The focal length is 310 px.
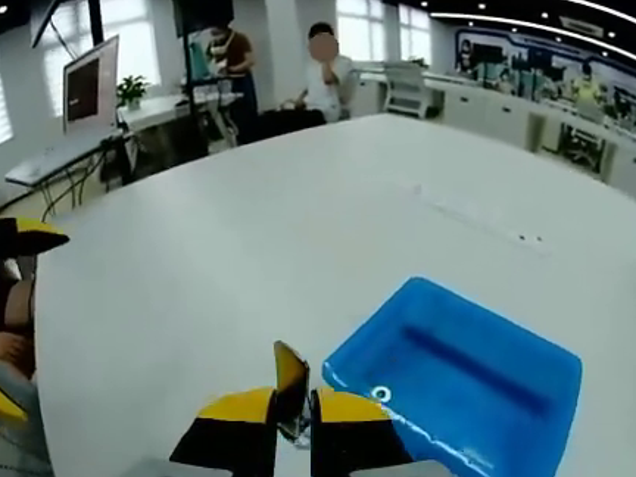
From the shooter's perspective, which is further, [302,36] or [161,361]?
[302,36]

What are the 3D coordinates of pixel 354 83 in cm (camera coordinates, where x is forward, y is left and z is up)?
(203.0, -27.7, 111.0)

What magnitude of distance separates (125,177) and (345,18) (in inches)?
203.98

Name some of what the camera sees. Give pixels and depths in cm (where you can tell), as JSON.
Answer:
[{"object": "small ring", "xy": [380, 393]}, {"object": "container", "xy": [479, 383], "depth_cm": 20.8}, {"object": "tweezers", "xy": [290, 386]}]

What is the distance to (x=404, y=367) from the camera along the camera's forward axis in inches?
9.10

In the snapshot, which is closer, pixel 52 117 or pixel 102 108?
pixel 102 108

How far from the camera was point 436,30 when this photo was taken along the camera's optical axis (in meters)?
4.991

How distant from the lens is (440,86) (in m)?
2.287

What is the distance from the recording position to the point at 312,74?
2053mm

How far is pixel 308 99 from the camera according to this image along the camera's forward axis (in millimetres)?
2105

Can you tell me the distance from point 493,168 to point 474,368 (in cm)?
55.2

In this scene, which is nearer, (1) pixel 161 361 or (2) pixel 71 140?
(1) pixel 161 361

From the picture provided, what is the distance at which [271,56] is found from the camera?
155.03 inches

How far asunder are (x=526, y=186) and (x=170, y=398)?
68.7cm

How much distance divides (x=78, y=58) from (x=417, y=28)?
6.263m

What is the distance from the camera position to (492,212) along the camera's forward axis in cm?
44.7

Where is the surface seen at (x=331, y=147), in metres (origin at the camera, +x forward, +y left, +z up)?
(0.722, -0.035, 0.215)

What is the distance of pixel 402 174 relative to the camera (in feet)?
1.877
